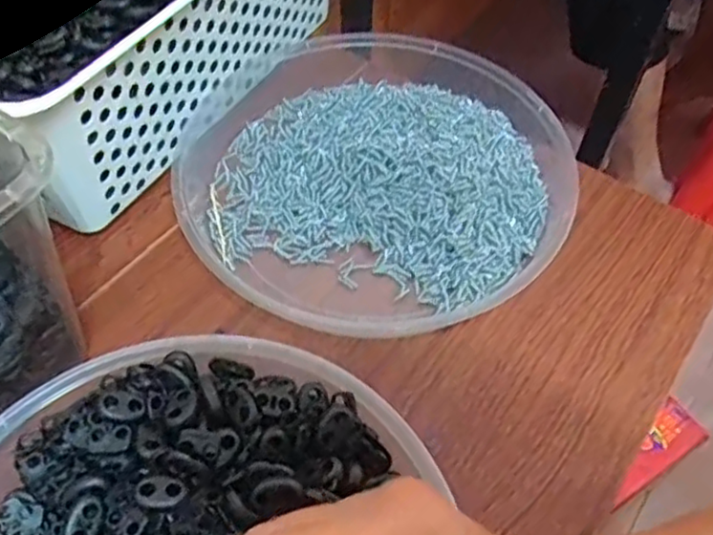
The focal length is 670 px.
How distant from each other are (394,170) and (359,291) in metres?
0.077

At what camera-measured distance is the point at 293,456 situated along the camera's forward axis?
0.954 ft

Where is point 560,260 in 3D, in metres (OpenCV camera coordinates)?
(0.123, -0.004, 0.406)

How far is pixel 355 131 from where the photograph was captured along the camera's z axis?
423mm

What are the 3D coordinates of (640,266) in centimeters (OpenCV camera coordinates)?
(17.2, -0.1, 40.7)

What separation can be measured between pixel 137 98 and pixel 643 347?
31.3cm

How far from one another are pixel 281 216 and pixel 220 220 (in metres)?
0.037

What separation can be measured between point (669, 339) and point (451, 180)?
0.499ft

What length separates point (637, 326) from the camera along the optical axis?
383mm

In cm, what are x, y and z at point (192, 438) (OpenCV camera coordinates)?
(-6.9, 7.2, 28.3)

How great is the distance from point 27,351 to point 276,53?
274 mm

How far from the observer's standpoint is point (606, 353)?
370 millimetres

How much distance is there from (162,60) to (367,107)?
0.135 meters

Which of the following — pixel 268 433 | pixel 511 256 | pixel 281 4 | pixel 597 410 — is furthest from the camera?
pixel 281 4

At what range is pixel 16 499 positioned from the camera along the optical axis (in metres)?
0.294

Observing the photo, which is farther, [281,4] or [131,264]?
[281,4]

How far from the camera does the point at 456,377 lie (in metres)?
0.361

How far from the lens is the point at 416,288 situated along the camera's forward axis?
0.388 metres

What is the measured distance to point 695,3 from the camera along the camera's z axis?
1.263m

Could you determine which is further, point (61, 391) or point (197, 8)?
point (197, 8)

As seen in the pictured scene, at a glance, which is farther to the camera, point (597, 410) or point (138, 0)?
point (138, 0)

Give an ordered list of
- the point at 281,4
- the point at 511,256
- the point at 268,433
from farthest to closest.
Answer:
1. the point at 281,4
2. the point at 511,256
3. the point at 268,433

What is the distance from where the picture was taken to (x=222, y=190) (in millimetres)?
428
